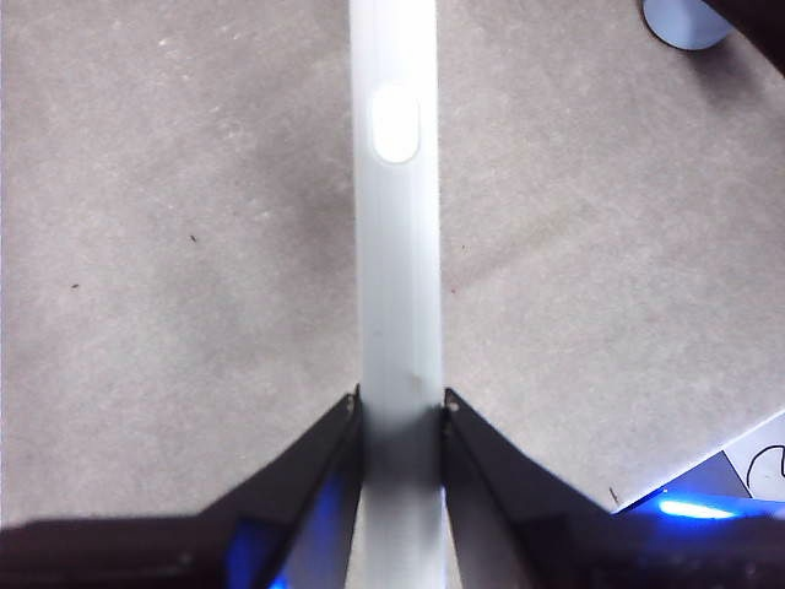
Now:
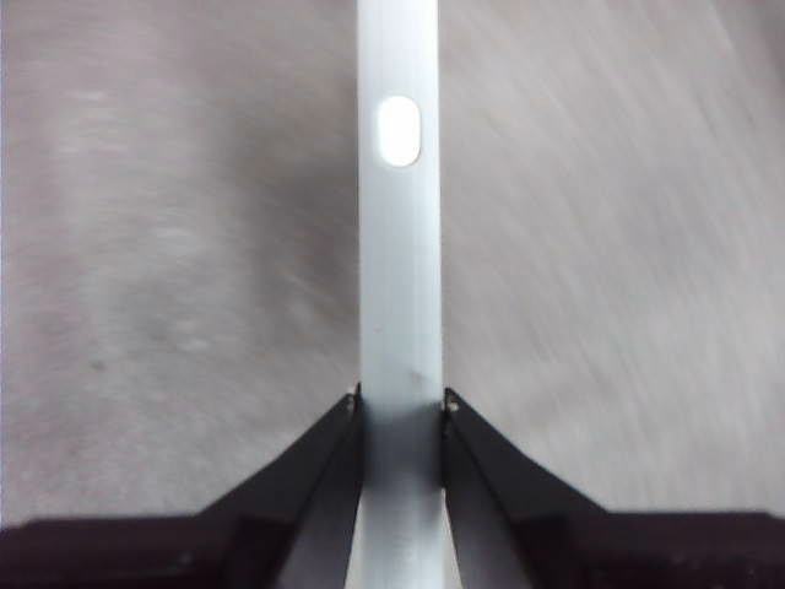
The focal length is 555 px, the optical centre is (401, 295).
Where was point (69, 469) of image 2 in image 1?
[184, 314]
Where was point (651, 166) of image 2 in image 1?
[616, 40]
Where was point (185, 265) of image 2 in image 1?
[250, 160]
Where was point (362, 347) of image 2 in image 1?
moved
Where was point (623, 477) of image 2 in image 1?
[614, 285]
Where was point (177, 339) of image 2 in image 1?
[251, 215]
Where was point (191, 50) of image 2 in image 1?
out of view
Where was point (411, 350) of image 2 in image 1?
moved
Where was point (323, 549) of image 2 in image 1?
on the gripper
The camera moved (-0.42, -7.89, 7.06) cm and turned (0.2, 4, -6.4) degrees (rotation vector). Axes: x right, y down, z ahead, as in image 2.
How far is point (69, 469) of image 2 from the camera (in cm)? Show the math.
Match in image 1: (184, 314)
Lens distortion: small
Without the rotation = (184, 314) rotated by (-0.2, -4, 6.4) degrees = (137, 289)
Disparity in y = 289 - 469 = -180 px
Pixels from centre = 289 - 295 = -6 px
Depth = (focal length * move down - pixels from centre * move ahead) / disparity = (555 * (-7.89) - (-6) * 7.06) / (-180) = (-4378.95 - (-42.36)) / (-180) = -4336.59 / (-180) = 24.1 cm
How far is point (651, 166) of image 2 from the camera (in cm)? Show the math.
Match in image 1: (616, 40)
Lens distortion: small
Without the rotation = (616, 40) rotated by (-0.2, -4, 6.4) degrees = (598, 72)
Disparity in y = 72 - 166 = -94 px
Pixels from centre = 72 - 295 = -223 px
Depth = (focal length * move down - pixels from centre * move ahead) / disparity = (555 * (-7.89) - (-223) * 7.06) / (-94) = (-4378.95 - (-1574.38)) / (-94) = -2804.57 / (-94) = 29.8 cm
